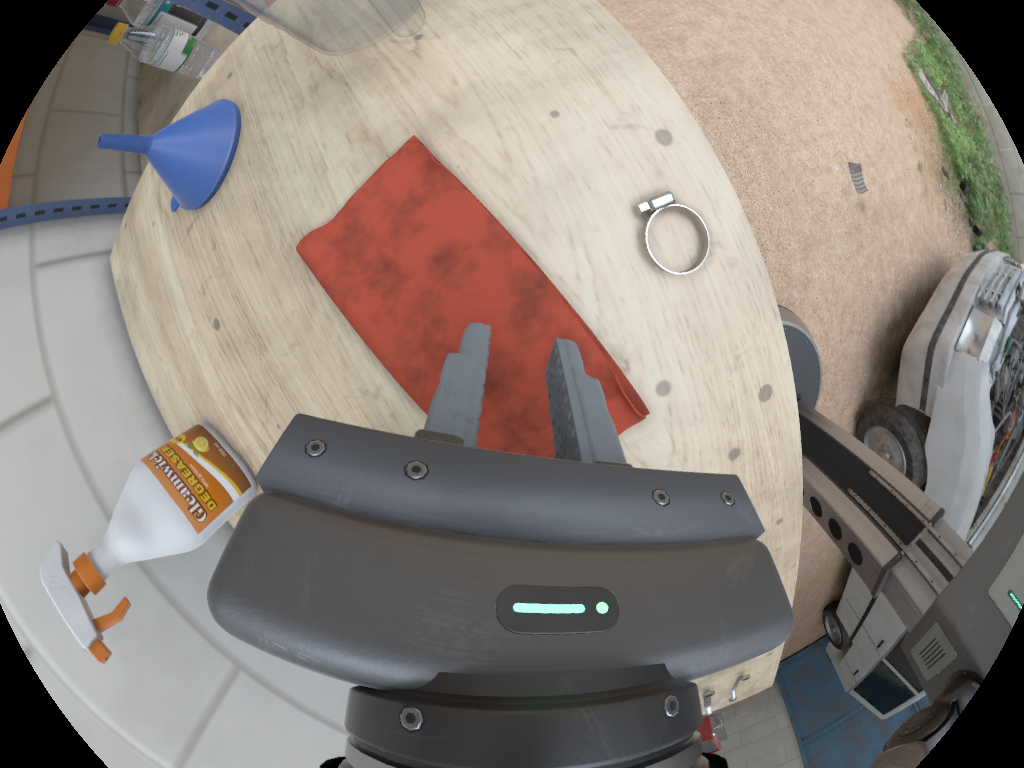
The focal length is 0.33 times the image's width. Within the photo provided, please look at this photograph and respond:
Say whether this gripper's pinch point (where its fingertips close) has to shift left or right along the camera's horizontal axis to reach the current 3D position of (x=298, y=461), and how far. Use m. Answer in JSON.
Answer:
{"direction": "left", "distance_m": 0.043}

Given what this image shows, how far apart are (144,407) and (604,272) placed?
568 mm

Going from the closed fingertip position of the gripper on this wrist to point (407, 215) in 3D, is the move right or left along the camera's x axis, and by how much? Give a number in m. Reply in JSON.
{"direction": "left", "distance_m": 0.068}

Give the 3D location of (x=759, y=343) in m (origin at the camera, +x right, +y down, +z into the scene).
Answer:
(0.172, -0.028, 0.188)

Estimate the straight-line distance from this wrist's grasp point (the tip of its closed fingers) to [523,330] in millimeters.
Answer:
52

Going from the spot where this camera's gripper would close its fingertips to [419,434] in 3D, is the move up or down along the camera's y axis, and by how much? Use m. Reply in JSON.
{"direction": "down", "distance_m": 0.028}

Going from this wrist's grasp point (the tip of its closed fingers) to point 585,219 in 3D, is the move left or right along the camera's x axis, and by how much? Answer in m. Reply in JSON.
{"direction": "right", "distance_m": 0.040}

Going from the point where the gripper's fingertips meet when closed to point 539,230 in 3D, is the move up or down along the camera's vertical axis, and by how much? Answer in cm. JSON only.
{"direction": "up", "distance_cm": 7.5}

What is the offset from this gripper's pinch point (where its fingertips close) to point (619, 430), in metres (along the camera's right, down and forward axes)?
(0.068, 0.046, 0.062)

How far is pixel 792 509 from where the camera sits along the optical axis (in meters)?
0.229

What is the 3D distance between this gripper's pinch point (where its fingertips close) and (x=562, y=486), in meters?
0.096

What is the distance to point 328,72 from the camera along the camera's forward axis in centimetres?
14.8

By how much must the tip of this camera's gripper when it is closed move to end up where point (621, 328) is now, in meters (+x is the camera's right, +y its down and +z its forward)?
(0.064, -0.019, 0.045)

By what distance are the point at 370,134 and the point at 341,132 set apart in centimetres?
2.6

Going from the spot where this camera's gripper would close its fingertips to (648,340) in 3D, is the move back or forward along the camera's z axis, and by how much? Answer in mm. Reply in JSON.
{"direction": "forward", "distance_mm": 45}

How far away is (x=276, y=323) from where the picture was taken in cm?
21.8

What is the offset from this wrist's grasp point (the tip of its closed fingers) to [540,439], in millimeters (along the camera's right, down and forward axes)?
(16, 53, 72)

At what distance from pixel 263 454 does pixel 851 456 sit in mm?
1131

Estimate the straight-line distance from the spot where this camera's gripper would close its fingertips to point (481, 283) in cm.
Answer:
6.5

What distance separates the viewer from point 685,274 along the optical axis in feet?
0.594
